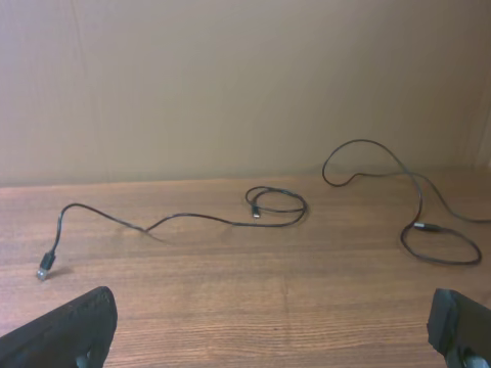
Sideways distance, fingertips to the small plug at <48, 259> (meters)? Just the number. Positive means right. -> -0.268
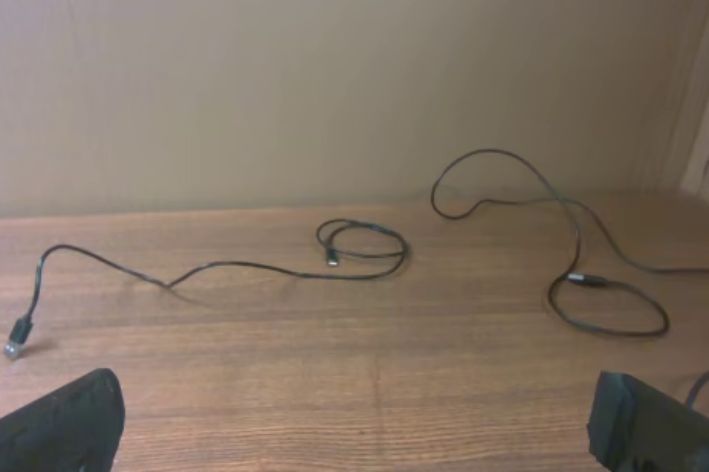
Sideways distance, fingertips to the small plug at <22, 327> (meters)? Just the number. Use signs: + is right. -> -0.268
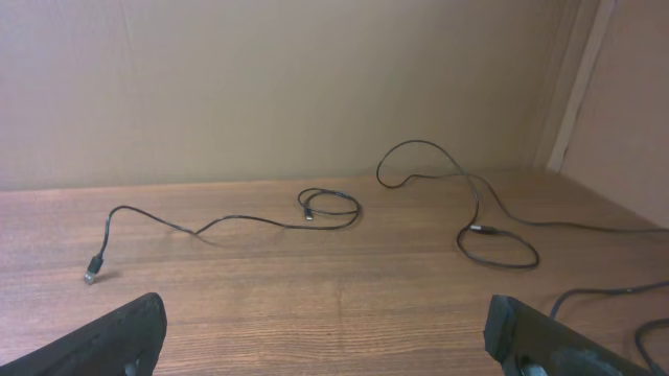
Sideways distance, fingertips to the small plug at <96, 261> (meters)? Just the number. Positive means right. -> -0.268
